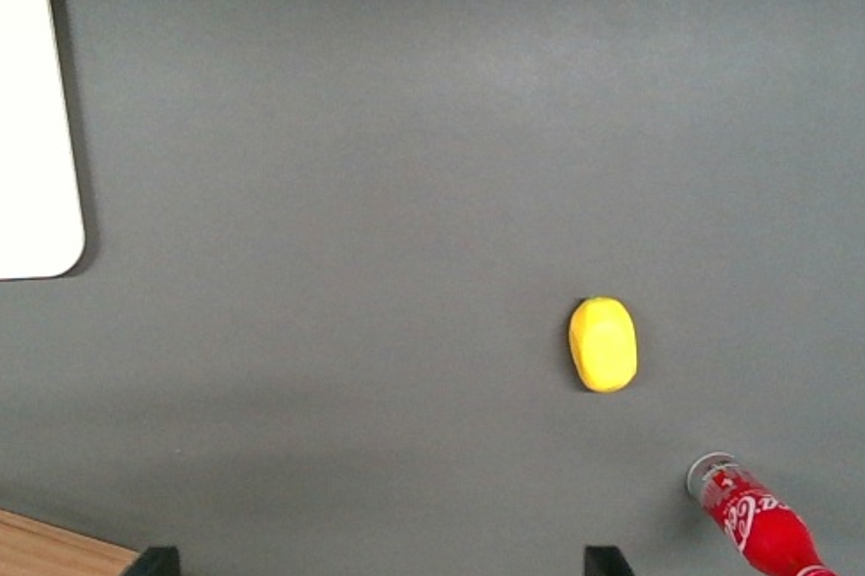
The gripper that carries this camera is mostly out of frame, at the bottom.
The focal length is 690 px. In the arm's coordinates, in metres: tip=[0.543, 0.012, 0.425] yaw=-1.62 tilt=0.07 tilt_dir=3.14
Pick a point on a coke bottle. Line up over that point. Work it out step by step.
Coke bottle: at (764, 532)
Spot straight below the gripper: (406, 288)
Offset right in the image ≈ 0.257 m
Offset up in the image ≈ -0.168 m
Image right, in the arm's axes = (cos(yaw), sin(yaw)) = (cos(-1.62), sin(-1.62)) = (-0.049, -0.999)
Image up, in the arm's axes = (-sin(yaw), cos(yaw)) = (0.999, -0.049)
Move = offset right × image right + offset up × image up = 0.257 × (-0.049, -0.999) + (-0.168) × (0.999, -0.049) = (-0.180, -0.249) m
Target = tip + move = (0.543, 0.012) + (-0.180, -0.249) = (0.363, -0.237) m
Length of the move = √((-0.180)² + (-0.249)²) = 0.307 m
Lined up to begin with (within 0.02 m)? 0.307 ≥ 0.02, so no
